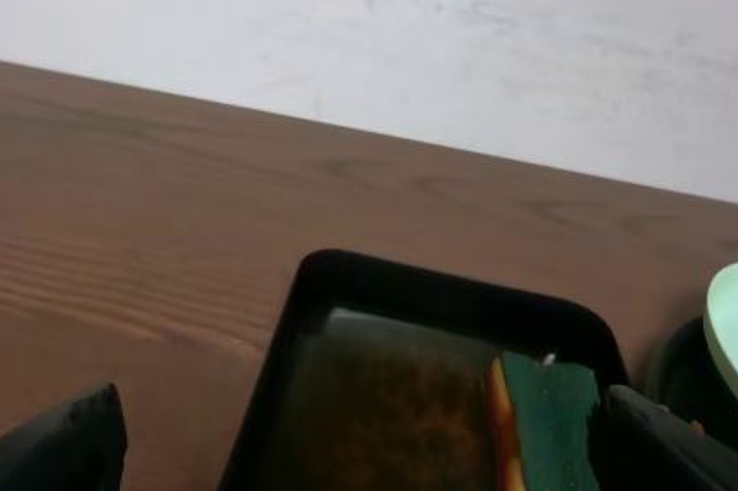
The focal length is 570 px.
fingers to the sponge located at (549, 439) forward along the gripper's axis	12.1cm
the sponge located at (549, 439) lateral side relative to the gripper	right
